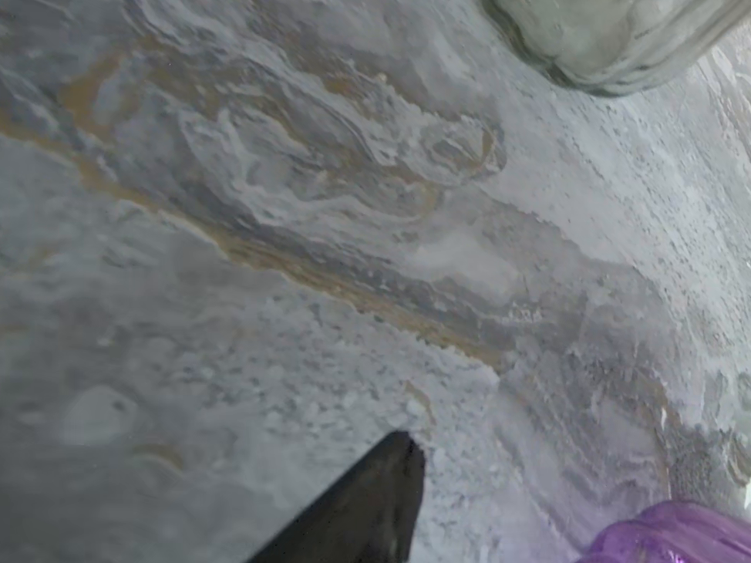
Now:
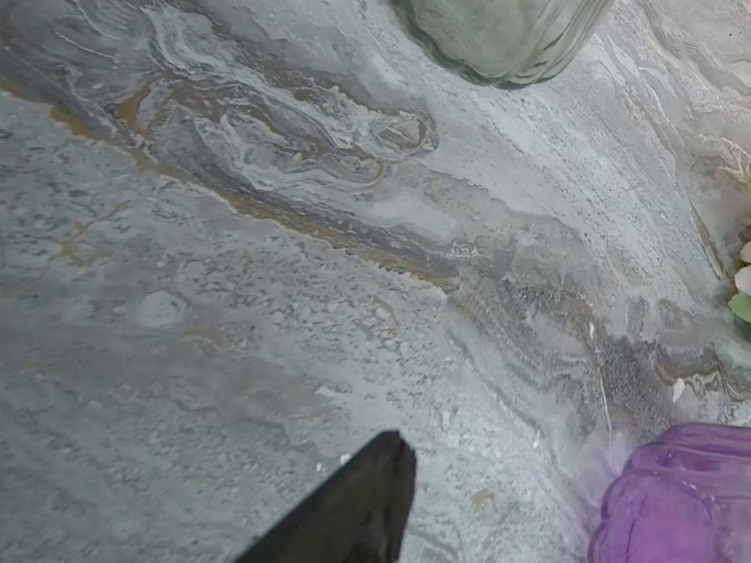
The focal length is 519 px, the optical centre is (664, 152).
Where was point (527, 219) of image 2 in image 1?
[601, 269]
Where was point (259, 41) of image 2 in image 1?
[285, 1]
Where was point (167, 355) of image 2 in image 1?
[101, 489]
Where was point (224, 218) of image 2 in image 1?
[209, 268]
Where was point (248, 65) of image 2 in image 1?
[266, 37]
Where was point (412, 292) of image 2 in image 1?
[456, 375]
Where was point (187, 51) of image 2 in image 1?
[180, 8]
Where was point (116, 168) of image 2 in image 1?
[50, 186]
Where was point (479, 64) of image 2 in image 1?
[570, 61]
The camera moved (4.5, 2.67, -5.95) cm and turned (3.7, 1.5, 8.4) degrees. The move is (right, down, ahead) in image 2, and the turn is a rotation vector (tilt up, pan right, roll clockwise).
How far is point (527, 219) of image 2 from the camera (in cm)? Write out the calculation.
In image 1: (601, 269)
Lens distortion: small, but non-square pixels can throw off triangulation
Depth by eye ~ 25.1 cm
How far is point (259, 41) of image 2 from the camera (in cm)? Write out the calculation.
In image 1: (285, 1)
Lens distortion: small, but non-square pixels can throw off triangulation
Depth by eye ~ 20.1 cm
